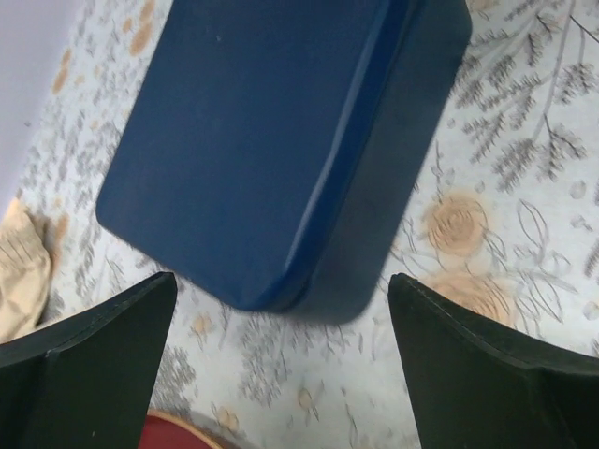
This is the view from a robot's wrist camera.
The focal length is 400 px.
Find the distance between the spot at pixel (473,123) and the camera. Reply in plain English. The distance from the camera to the spot at pixel (473,123) is 7.7 inches.
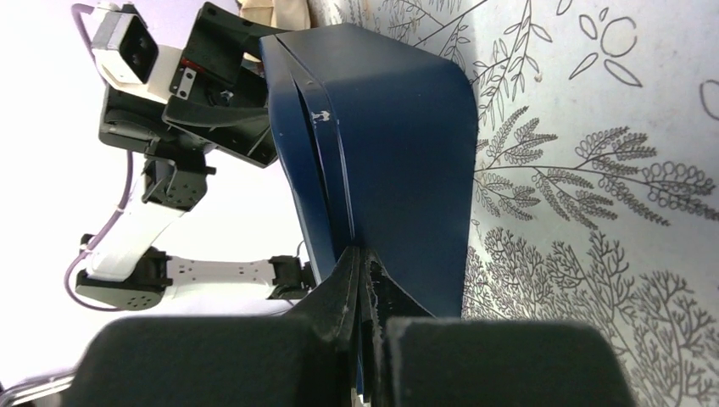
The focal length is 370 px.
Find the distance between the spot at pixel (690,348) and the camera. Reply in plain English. The distance from the camera to the spot at pixel (690,348) is 3.1 inches.
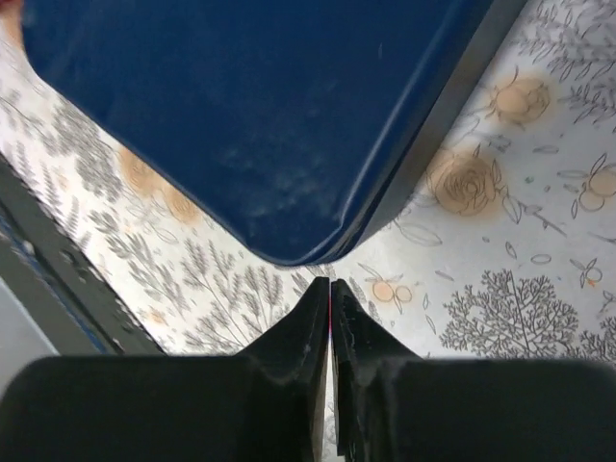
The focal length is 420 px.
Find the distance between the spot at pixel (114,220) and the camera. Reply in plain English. The distance from the camera to the spot at pixel (114,220) is 12.1 inches.
